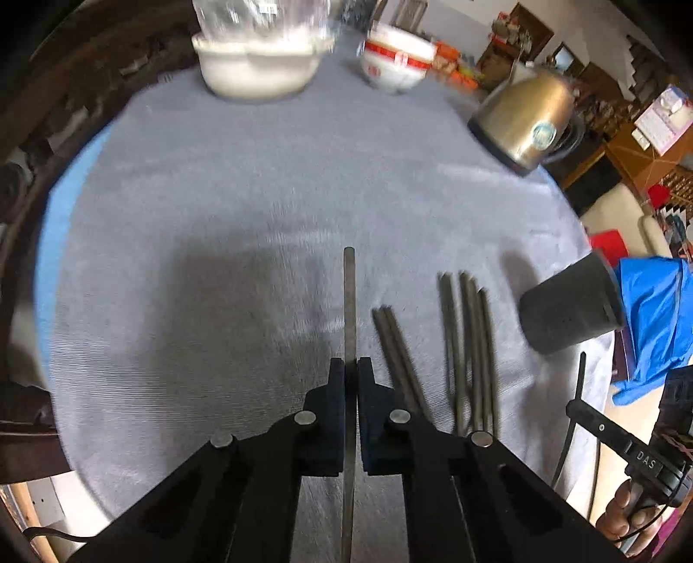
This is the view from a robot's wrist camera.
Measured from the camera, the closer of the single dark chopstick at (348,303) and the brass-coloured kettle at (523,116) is the single dark chopstick.
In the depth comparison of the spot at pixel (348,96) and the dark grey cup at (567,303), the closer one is the dark grey cup at (567,303).
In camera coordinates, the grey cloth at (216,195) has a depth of 18.3 cm.
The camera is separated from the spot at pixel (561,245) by 32.4 cm.
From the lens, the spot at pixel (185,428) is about 11.9 cm away.
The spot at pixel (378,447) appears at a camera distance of 7.7 cm.
